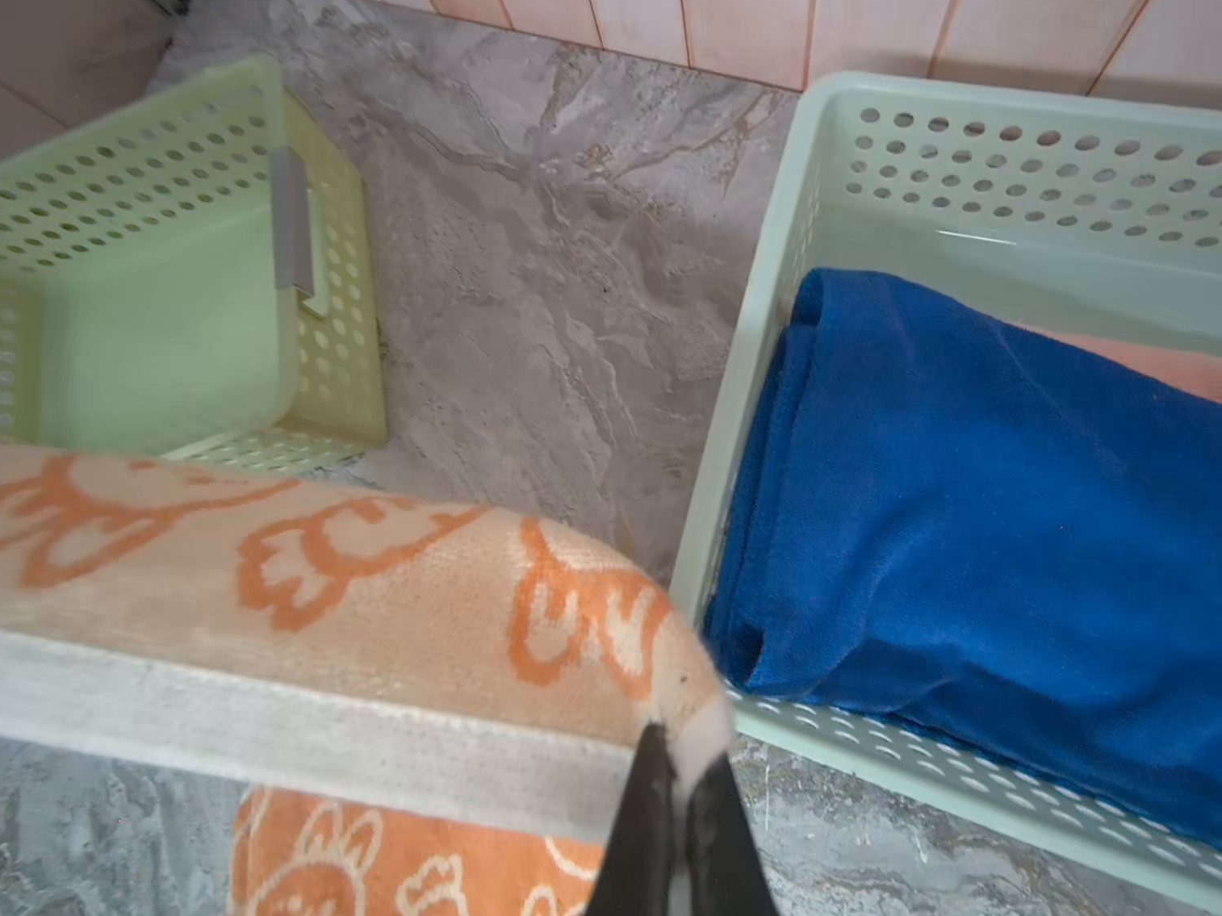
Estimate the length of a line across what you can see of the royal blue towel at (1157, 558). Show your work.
Real size ≈ 14.9 cm
Edges: (1080, 792), (1211, 399)
Size in pixels = sqrt((1211 - 1080)^2 + (792 - 399)^2) = 414 px
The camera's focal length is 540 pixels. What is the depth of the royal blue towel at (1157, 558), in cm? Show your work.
Depth = focal length * real size / size in pixels = 540 * 14.9 / 414 = 19.4 cm
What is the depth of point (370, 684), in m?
0.097
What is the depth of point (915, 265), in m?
0.296
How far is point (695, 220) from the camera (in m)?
0.325
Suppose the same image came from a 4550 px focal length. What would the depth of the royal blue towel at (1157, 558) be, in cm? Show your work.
Depth = focal length * real size / size in pixels = 4550 * 14.9 / 414 = 163.8 cm
